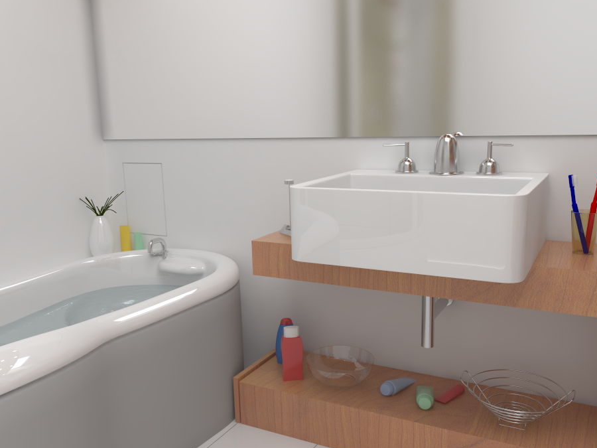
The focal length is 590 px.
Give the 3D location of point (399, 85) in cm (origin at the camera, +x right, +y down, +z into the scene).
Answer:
(35, -48, 204)

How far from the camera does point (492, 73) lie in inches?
74.7

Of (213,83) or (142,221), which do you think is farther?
(142,221)

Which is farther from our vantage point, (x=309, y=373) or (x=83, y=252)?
(x=83, y=252)

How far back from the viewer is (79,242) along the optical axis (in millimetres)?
2666

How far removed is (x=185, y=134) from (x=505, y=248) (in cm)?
152

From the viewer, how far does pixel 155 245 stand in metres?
2.72

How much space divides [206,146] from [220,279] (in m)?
0.65

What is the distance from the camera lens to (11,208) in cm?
235

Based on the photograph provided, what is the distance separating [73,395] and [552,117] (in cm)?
158

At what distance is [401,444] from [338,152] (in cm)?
104

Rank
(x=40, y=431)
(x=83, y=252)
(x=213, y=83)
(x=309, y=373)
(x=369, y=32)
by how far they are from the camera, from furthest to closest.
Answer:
1. (x=83, y=252)
2. (x=213, y=83)
3. (x=309, y=373)
4. (x=369, y=32)
5. (x=40, y=431)

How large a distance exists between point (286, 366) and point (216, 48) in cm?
128

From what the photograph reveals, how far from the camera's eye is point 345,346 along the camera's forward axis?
225 centimetres

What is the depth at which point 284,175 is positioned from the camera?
2.33m

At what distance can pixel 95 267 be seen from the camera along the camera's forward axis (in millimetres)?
2437

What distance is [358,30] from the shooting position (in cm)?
208

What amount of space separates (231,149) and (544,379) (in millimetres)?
1451

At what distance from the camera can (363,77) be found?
2.10m

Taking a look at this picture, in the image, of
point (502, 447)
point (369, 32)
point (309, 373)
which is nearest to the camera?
point (502, 447)

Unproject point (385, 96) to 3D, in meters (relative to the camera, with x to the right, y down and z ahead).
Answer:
(0.31, -0.45, 2.07)

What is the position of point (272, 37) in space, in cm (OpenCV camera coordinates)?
(-10, -71, 224)

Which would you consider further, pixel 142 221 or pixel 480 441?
pixel 142 221
